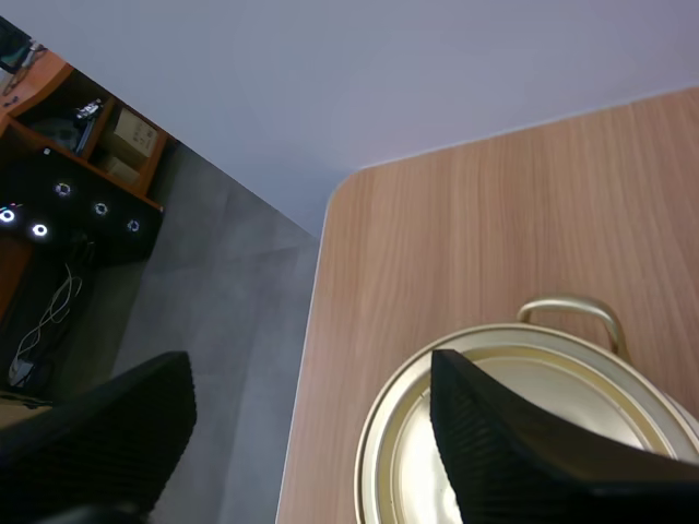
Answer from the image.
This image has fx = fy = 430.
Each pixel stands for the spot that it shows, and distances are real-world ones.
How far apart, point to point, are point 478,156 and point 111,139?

2.0 meters.

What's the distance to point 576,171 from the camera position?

0.3 meters.

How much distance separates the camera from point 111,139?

1.9 meters.

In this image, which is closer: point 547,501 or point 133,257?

Point 547,501.

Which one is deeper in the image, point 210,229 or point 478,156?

Point 210,229.

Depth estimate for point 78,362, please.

1.9 meters.

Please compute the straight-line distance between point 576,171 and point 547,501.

0.3 meters.

